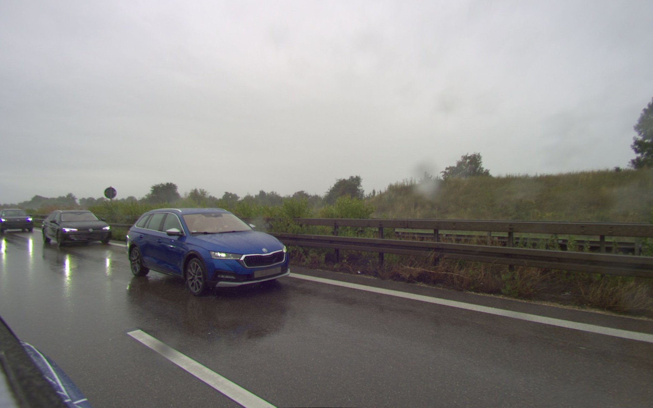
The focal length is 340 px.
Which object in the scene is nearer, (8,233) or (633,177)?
(8,233)

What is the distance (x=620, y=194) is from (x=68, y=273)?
3404 cm

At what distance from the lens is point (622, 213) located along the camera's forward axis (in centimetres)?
2376

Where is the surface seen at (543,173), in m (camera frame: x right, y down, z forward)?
(21.56, -2.80, 33.00)

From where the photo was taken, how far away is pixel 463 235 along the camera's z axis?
9.06 m

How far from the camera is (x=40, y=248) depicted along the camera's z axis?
528 inches

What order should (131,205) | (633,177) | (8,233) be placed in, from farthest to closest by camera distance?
1. (633,177)
2. (8,233)
3. (131,205)

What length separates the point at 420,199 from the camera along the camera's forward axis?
3710cm

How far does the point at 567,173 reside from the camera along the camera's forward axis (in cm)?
3177

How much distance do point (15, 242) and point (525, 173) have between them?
1733 inches

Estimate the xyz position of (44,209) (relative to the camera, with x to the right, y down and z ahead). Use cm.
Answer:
(-2635, 59, 3231)

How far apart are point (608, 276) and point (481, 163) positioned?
73.3 meters

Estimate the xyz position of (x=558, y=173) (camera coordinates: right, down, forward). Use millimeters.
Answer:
(22588, -2675, 32337)

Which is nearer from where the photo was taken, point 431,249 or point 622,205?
point 431,249

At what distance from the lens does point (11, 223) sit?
2409cm

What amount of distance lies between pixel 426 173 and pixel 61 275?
131 ft

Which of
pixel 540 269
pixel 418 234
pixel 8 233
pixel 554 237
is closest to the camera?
pixel 540 269

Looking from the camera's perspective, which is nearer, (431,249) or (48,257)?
(431,249)

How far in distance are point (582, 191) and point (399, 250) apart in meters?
29.3

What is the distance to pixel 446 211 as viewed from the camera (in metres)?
32.1

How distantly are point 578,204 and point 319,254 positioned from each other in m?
26.9

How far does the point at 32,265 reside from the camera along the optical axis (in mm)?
9294

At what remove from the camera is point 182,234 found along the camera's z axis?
6.32m
